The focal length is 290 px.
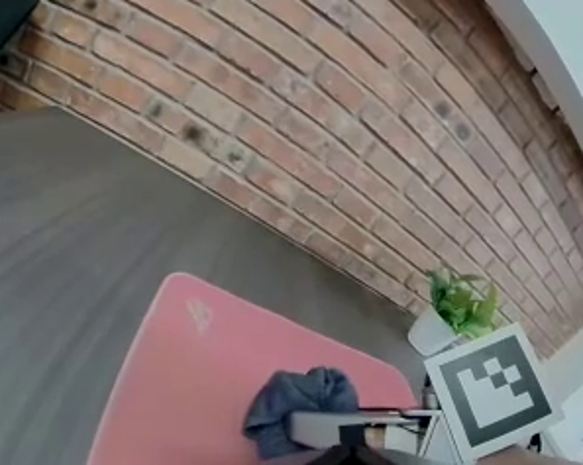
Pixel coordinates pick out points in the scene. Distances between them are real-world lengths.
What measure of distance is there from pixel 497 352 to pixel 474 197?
0.657m

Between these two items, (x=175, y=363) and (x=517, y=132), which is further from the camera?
(x=517, y=132)

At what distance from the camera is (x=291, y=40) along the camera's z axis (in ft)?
1.845

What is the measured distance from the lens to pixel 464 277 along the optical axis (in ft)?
2.188

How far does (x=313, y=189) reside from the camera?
0.663 metres

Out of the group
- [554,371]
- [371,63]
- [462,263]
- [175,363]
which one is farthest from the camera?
[554,371]

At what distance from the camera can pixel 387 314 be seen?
0.663 metres

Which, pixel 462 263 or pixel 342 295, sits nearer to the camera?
pixel 342 295

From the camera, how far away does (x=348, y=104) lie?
60.4 cm

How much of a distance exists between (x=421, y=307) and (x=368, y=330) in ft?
1.115

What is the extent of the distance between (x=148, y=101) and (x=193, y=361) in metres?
0.550

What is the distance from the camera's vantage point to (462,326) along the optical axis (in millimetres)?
544

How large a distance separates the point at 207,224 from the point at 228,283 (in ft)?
0.506

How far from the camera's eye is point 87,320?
0.753ft

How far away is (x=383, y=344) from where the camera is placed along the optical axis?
51.8 centimetres

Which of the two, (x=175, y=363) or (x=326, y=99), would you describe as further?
(x=326, y=99)

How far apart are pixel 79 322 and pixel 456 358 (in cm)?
28.8

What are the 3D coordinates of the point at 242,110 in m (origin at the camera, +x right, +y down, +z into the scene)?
(-0.101, -0.245, 0.606)

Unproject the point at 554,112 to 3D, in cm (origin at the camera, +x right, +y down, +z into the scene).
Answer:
(64.7, -35.6, 58.6)

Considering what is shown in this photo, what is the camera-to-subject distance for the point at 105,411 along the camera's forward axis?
0.172m

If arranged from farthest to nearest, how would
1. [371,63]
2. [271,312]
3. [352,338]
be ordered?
[371,63], [352,338], [271,312]

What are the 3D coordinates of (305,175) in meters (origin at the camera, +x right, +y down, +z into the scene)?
(0.028, -0.123, 0.652)

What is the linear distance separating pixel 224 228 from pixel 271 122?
23.8 centimetres
